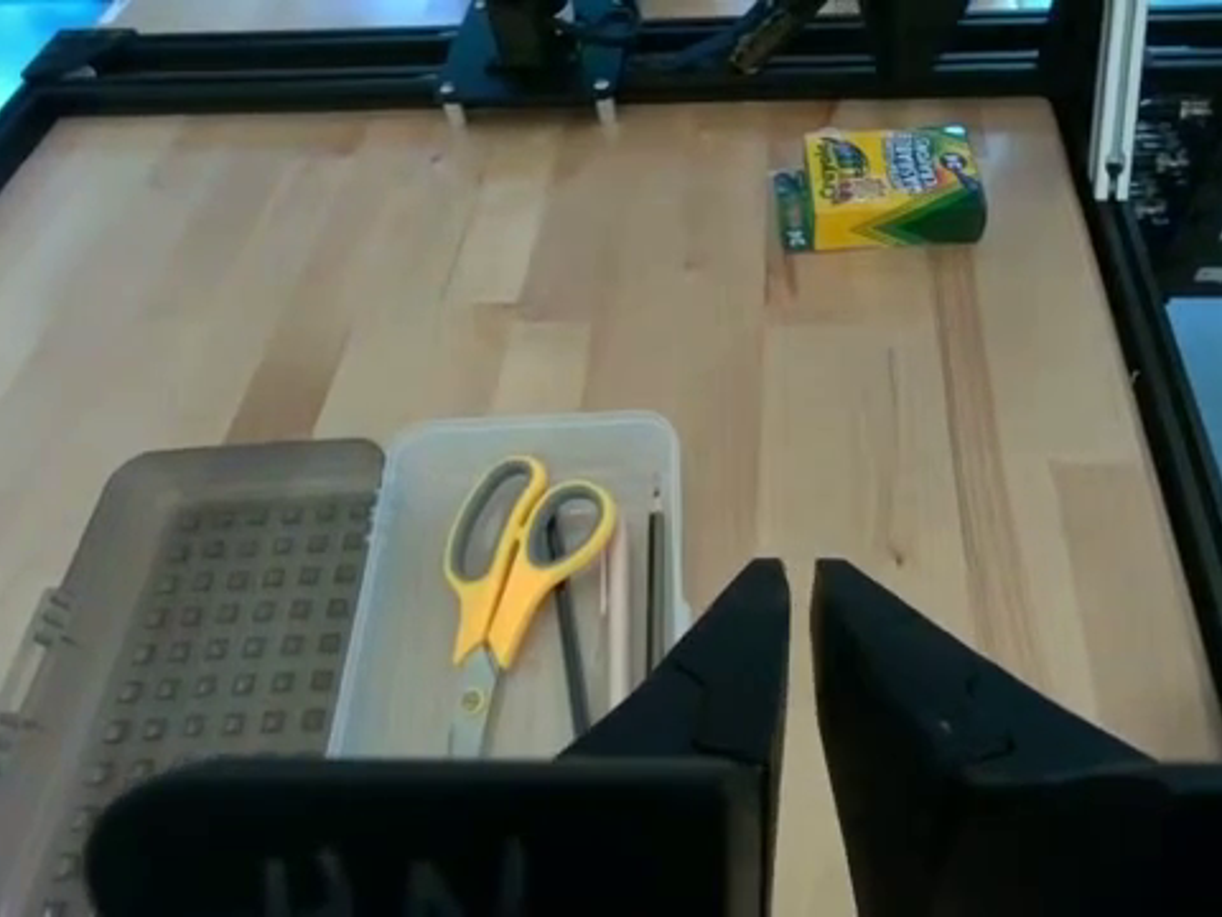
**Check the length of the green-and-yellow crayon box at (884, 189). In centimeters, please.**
I'd guess 12.0 centimeters.

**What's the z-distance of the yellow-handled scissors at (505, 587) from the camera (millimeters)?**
351 millimeters from the camera.

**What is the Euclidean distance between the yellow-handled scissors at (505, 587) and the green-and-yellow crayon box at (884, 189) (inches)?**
Roughly 11.7 inches in a straight line.

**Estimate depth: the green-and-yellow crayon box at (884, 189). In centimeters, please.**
Roughly 46.1 centimeters.

